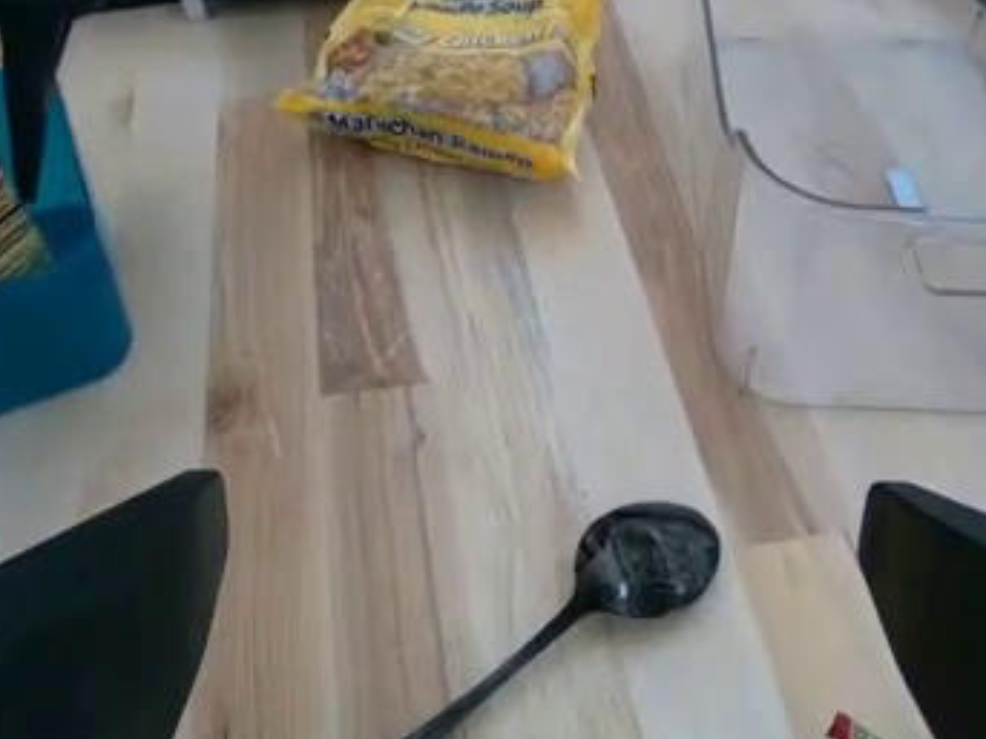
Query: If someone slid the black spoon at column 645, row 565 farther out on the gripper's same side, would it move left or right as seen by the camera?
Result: Right.
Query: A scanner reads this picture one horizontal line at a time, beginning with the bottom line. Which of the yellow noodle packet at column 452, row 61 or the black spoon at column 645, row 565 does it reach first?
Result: The black spoon.
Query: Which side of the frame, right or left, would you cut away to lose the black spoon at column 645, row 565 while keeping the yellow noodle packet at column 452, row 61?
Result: Right.
